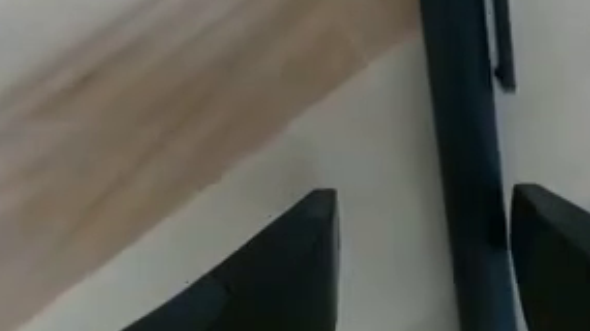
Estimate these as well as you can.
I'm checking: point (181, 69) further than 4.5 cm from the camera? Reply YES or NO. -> YES
